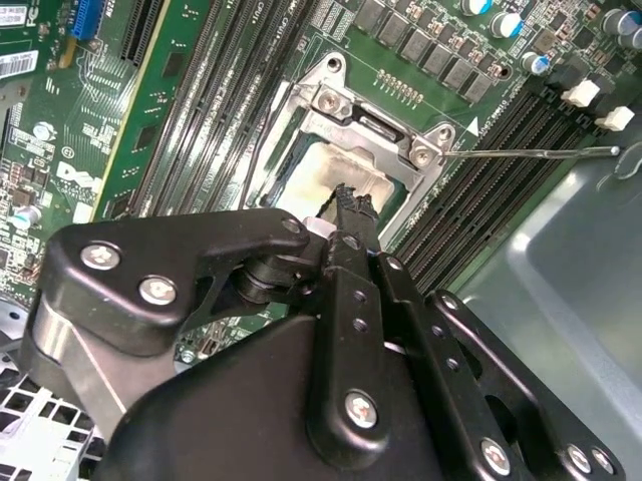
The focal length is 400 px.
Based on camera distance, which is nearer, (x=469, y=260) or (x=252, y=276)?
(x=252, y=276)

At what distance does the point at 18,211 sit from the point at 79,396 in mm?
157

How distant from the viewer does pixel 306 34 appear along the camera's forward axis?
0.15 m

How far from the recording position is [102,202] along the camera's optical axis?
15.0cm

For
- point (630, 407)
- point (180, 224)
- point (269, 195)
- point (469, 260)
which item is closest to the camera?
point (180, 224)

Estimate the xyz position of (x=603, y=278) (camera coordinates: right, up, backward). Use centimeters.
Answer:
(11.0, -1.5, -15.3)

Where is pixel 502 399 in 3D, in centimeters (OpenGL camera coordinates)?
(4.5, -4.0, -9.7)

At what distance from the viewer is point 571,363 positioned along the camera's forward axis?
0.484 ft

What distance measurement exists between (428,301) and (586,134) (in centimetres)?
11.9

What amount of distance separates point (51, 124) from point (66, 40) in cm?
4.2

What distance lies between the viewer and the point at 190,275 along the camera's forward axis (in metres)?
0.08

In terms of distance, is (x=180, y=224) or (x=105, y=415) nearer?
(x=105, y=415)

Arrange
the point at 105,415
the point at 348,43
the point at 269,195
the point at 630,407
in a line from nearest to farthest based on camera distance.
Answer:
the point at 105,415
the point at 630,407
the point at 348,43
the point at 269,195

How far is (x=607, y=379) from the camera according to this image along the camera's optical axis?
0.14 m

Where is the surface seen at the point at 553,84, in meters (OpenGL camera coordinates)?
(0.088, 0.058, -0.149)

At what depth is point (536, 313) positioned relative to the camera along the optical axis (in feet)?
0.56

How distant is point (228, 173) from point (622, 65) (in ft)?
0.56

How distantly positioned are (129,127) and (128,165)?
0.02 metres

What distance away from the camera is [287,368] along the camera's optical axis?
7.2 cm

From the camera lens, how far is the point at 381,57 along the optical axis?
15.5 centimetres

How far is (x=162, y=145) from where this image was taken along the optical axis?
0.545 ft

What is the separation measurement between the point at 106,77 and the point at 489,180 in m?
0.17
